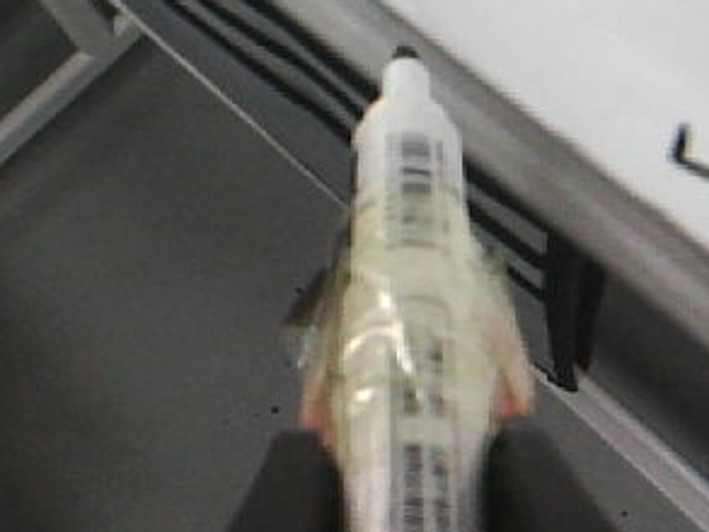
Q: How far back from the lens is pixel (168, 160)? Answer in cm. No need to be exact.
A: 121cm.
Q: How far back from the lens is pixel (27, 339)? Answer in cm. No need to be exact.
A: 118cm.
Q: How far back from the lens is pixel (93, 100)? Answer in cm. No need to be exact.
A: 125cm.
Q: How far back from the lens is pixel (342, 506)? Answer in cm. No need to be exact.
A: 10cm.
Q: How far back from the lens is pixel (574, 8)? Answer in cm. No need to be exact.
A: 24cm.
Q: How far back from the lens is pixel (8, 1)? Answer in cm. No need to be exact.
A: 117cm.
